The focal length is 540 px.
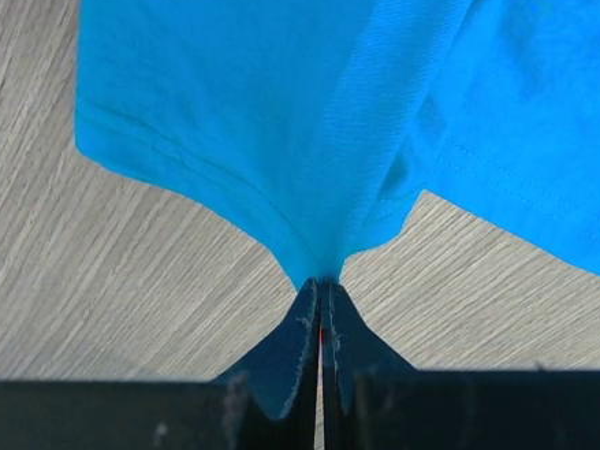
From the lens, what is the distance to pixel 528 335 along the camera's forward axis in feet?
0.765

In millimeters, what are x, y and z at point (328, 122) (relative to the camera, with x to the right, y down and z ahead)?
(8, -29, 152)

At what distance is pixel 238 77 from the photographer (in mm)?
164

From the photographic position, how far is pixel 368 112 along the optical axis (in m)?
0.148

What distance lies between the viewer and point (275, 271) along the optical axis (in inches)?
8.87

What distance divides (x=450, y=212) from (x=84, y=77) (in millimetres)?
133

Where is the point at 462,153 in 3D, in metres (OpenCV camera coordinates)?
(0.055, -0.024, 0.179)

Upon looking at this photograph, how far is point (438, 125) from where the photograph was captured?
168 mm

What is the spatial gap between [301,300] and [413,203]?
0.072m

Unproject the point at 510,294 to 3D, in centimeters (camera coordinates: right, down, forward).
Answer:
(8.8, 2.9, 21.9)

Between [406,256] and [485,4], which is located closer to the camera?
[485,4]

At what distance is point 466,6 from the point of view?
0.134 meters

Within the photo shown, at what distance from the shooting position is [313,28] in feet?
0.483

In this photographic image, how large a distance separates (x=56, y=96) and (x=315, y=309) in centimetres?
12.5

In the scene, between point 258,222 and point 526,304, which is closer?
point 258,222

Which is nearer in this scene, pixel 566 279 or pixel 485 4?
pixel 485 4

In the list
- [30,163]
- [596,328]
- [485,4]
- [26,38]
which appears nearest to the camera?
[485,4]

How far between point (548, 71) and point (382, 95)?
0.056 meters

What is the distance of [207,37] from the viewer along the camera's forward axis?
160 mm

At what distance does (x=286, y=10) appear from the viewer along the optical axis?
148mm

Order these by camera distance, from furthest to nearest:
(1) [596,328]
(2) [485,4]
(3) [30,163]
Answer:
(1) [596,328] > (3) [30,163] > (2) [485,4]

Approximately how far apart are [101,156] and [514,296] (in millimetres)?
169

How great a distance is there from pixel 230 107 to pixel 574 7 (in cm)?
10.5
